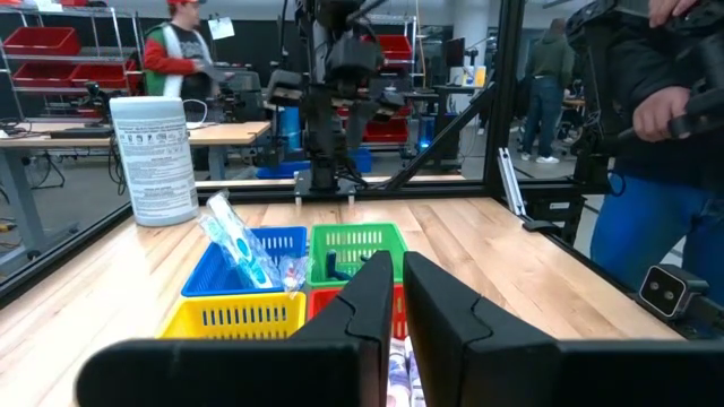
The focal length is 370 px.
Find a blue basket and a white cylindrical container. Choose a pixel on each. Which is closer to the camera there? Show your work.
Blue basket: pixel (215, 280), depth ~ 38.8 cm
White cylindrical container: pixel (149, 118), depth ~ 57.3 cm
Comparison: 38.8 < 57.3
Answer: blue basket
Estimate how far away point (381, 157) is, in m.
4.158
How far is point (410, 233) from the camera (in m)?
0.608
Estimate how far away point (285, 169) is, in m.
2.598
